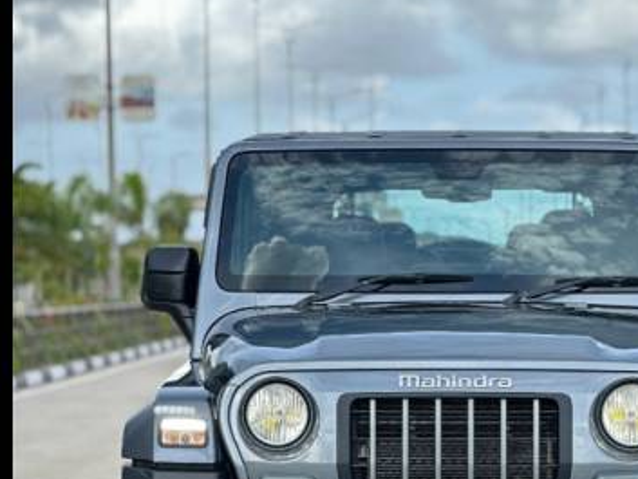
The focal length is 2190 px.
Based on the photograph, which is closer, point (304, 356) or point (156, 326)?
point (304, 356)

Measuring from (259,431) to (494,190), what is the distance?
167 cm

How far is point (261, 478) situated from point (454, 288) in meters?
1.36

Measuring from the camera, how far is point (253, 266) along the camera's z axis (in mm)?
7763

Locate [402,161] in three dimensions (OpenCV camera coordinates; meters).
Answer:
(0.30, -0.28, 7.85)

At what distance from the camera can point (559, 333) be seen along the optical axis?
22.1 feet

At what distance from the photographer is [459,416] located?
6.42m

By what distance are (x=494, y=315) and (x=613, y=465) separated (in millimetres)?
932

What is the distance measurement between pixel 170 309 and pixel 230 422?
1.22 meters

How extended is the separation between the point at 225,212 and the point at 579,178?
127 cm

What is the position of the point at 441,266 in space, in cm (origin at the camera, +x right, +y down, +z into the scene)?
(43, 9, 762)

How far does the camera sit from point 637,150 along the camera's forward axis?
7.81 metres

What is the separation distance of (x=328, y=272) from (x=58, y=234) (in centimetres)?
6082

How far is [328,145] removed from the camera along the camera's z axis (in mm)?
7853

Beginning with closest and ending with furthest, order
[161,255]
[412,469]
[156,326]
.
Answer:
[412,469], [161,255], [156,326]

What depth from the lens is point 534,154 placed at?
782 centimetres

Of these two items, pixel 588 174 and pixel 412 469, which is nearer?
pixel 412 469

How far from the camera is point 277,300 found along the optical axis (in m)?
7.63

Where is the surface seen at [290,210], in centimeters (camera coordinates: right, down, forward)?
(-10, -10, 781)

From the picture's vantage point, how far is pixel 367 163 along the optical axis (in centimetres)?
785

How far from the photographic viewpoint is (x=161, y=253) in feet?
24.9

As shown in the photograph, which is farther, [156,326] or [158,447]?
[156,326]

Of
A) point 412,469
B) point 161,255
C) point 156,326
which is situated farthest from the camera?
point 156,326
